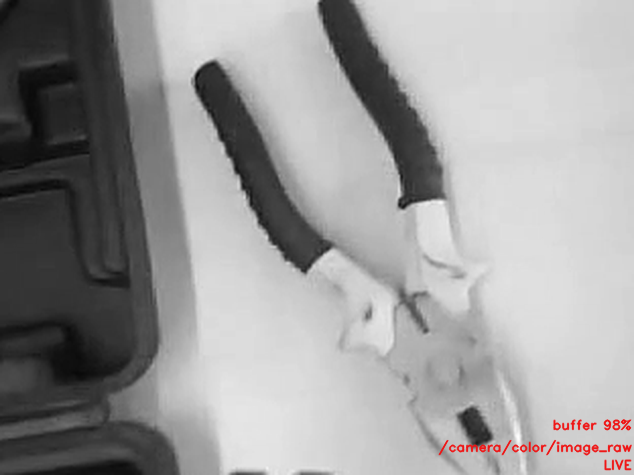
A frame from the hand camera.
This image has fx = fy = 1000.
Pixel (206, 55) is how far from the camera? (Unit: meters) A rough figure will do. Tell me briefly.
Approximately 0.30 m.
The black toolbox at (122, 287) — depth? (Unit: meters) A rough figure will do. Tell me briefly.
The black toolbox at (122, 287) sits about 0.28 m away.
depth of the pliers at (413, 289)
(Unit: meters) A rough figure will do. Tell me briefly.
That's 0.28 m.
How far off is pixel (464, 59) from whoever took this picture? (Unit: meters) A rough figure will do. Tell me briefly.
Estimated at 0.30 m.
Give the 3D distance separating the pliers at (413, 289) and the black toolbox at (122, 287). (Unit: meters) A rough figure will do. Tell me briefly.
The distance is about 0.08 m.
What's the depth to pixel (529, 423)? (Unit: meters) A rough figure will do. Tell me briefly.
0.29 m or so.
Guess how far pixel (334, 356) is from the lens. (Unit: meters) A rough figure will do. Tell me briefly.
I'd say 0.29 m.
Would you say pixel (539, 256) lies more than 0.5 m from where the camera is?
No.
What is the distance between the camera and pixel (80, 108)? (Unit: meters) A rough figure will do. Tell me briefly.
I'd say 0.28 m.
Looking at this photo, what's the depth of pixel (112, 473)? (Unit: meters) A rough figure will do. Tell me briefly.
That's 0.27 m.
